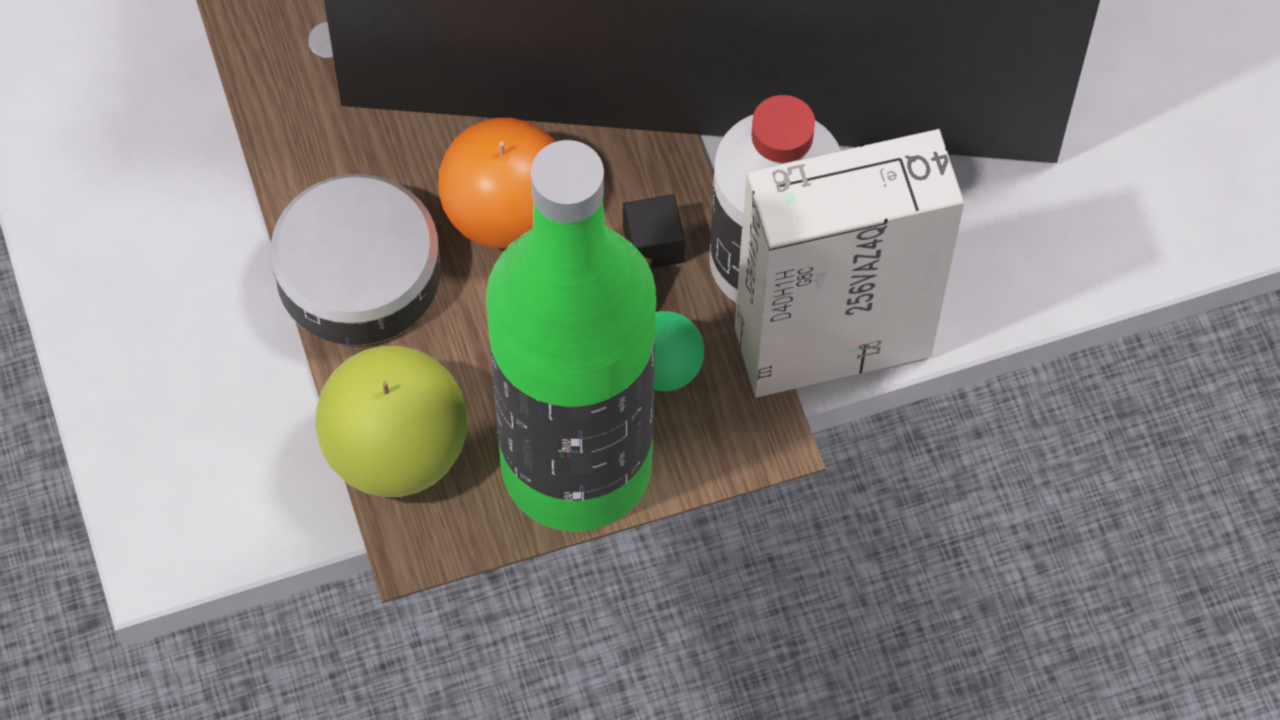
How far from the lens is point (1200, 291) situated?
1590 millimetres

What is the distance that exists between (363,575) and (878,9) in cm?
108.8

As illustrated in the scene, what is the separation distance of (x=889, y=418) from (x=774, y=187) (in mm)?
1131

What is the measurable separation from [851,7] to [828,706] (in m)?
1.032

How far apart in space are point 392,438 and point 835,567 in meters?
1.045

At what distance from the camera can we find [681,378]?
1.536 meters

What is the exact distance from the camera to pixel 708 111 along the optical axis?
5.256ft

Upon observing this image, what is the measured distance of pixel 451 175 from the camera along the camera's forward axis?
1.555 meters

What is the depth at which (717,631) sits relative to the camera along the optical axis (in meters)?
2.455

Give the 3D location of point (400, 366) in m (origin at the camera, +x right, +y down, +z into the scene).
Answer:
(-0.116, 0.003, 1.492)

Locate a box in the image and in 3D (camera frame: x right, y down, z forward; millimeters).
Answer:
(845, 261), at (96, -46, 1443)

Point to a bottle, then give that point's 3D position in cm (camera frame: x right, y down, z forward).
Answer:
(572,352), at (-3.0, -0.3, 135.2)

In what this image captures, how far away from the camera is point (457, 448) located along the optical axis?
1504mm

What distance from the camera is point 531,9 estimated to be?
5.008 ft

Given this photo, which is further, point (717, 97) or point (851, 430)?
point (851, 430)

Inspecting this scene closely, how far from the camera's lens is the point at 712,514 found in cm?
249.8

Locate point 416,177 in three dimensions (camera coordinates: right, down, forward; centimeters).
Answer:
(-11.7, -9.6, 161.3)

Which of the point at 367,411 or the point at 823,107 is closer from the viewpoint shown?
the point at 367,411
